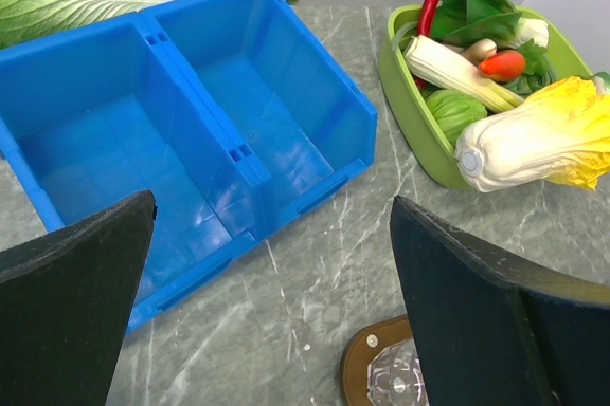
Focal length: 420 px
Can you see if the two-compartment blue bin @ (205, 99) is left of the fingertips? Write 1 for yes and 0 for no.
1
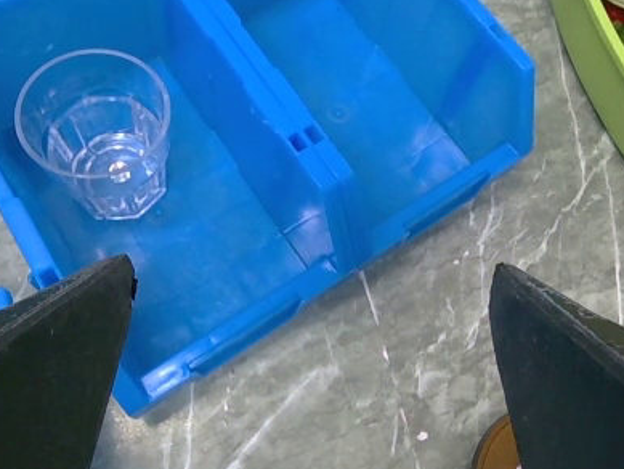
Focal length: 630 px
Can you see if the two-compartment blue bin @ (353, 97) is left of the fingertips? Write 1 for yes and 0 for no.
0
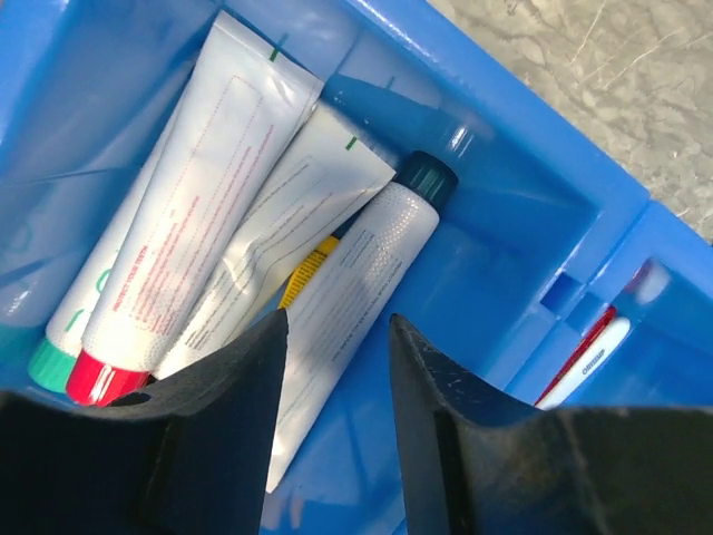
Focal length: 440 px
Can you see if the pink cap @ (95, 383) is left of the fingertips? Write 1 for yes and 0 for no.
1
